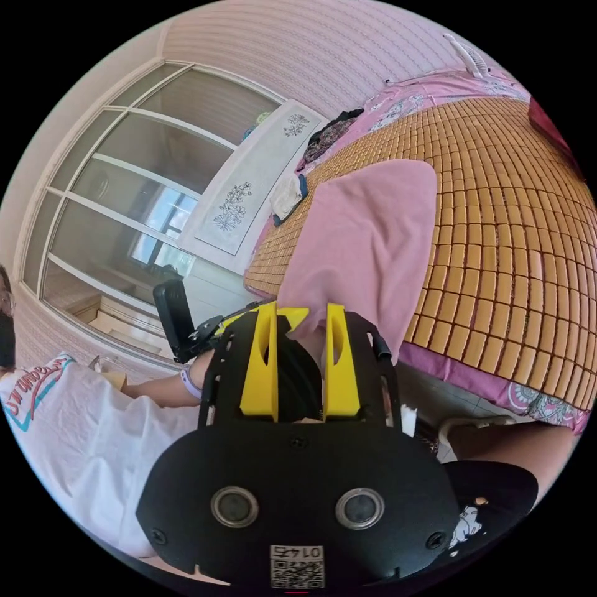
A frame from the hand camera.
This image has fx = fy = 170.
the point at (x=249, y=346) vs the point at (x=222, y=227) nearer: the point at (x=249, y=346)
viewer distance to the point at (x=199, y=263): 1196 mm
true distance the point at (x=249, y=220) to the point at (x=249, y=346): 1306 mm
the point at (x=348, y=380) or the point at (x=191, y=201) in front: the point at (x=348, y=380)
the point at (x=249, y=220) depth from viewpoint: 1170 mm
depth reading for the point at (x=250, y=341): 86 mm
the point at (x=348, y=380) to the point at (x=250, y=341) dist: 51 mm
